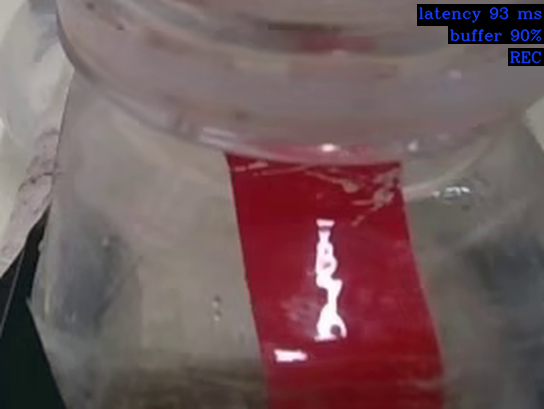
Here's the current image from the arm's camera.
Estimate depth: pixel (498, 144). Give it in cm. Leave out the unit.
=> 6.5
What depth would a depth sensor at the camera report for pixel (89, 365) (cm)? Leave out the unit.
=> 6.2
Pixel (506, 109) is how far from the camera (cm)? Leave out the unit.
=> 6.3
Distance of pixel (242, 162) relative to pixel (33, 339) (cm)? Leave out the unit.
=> 2.4
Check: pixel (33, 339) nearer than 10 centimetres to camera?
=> yep
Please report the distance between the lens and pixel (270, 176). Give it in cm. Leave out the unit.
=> 6.0
